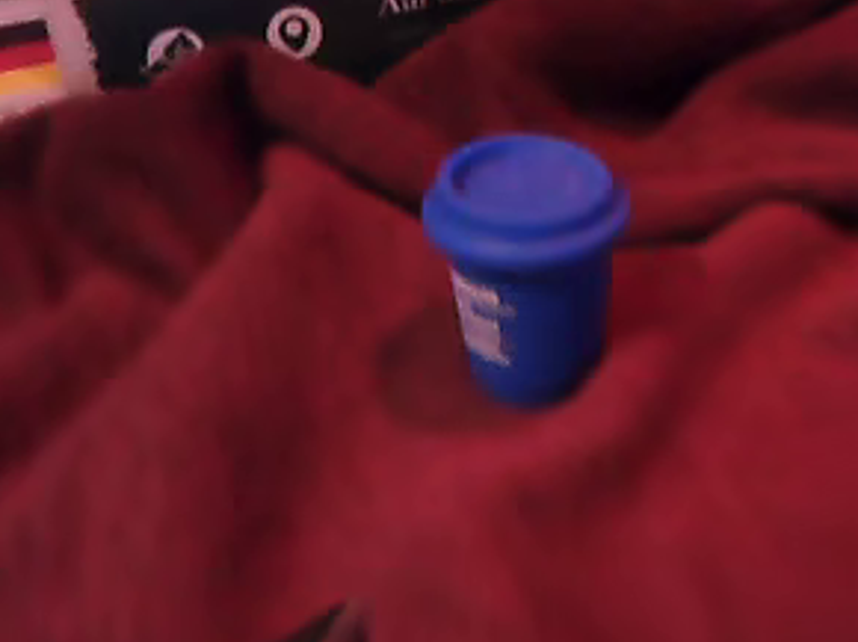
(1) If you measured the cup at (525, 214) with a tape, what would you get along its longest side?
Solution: Roughly 0.046 metres.
